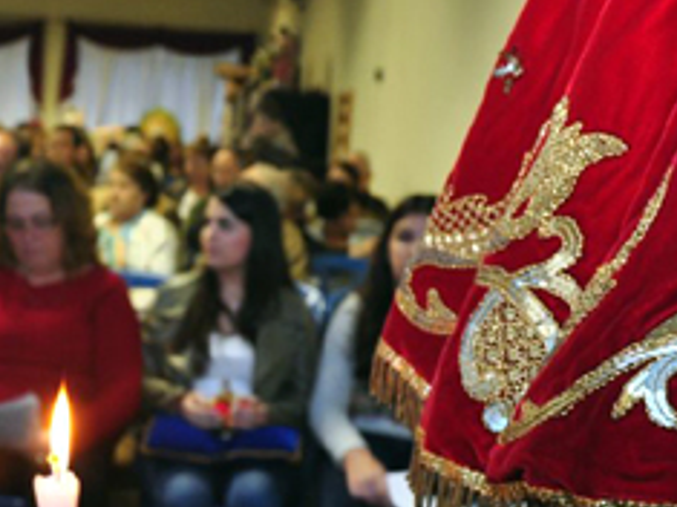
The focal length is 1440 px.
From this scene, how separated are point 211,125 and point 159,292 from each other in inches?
598

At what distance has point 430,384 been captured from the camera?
97 centimetres

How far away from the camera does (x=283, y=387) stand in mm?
3405

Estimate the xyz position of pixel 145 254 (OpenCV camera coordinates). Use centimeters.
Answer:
(-78, 1, 578)

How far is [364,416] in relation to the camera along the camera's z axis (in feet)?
11.2

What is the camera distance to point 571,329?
2.61 ft

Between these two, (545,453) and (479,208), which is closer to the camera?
(545,453)

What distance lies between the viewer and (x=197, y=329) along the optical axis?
11.2 feet

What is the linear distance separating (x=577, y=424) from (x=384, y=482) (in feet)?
7.79

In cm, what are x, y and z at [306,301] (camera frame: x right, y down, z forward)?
(-8, 12, 374)

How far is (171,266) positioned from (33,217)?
8.12ft

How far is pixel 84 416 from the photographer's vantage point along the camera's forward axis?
3247 millimetres

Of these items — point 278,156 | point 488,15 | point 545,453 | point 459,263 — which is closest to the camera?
point 545,453

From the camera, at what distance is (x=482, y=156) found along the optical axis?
40.4 inches

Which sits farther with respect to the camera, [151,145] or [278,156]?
[151,145]

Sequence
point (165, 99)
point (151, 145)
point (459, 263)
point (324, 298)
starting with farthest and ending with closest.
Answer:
point (165, 99) → point (151, 145) → point (324, 298) → point (459, 263)

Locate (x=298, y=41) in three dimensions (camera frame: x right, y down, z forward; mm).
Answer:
(-343, -1756, 12070)

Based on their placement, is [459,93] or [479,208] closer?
[479,208]

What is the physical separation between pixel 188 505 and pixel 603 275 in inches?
100

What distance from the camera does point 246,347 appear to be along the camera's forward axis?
3427 mm

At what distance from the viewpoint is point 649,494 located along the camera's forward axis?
770mm

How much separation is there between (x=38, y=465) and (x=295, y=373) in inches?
25.2

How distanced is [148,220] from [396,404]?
4.92m
